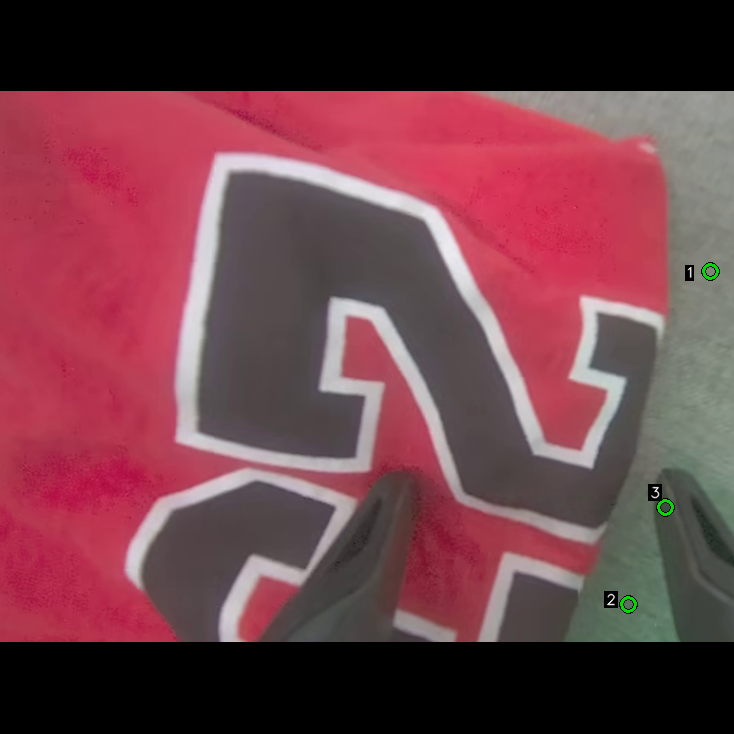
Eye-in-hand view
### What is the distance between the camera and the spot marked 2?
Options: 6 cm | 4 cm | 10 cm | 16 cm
10 cm

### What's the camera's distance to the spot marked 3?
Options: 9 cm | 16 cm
9 cm

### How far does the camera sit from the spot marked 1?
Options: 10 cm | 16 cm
10 cm

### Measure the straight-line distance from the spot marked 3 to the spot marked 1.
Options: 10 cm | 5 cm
5 cm

